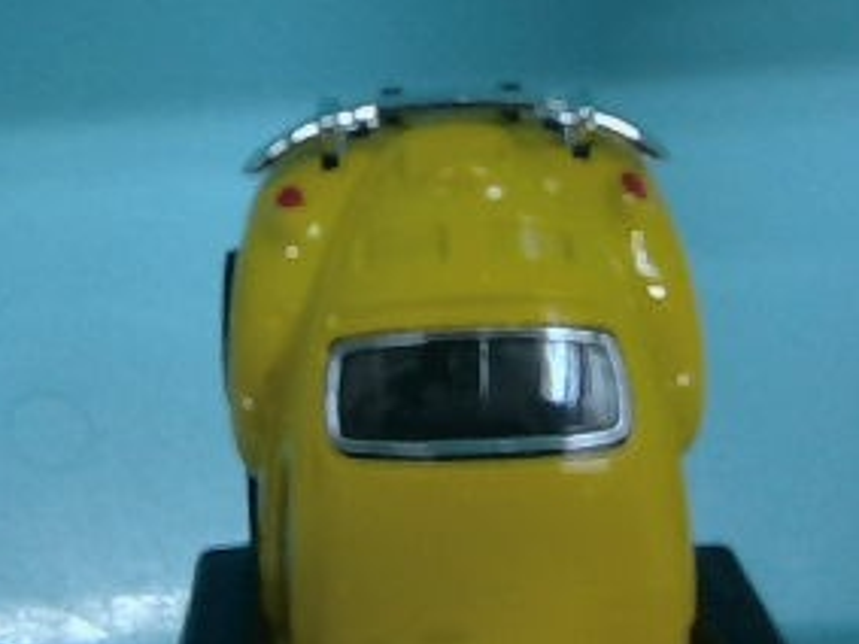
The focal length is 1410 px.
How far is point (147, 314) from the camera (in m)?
0.230
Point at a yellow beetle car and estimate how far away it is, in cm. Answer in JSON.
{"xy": [465, 369], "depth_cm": 12.5}
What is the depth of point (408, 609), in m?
0.123
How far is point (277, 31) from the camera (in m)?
0.213
